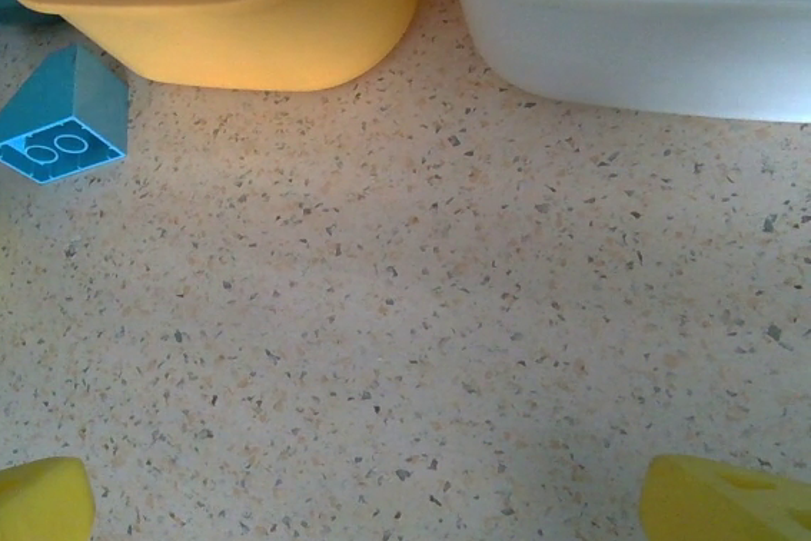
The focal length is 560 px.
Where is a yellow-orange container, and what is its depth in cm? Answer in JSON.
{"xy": [316, 25], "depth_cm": 17.7}
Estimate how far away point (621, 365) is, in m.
0.160
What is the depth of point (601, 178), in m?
0.178
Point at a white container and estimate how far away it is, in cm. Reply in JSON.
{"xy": [711, 49], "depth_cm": 13.3}
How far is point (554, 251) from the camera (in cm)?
17.6
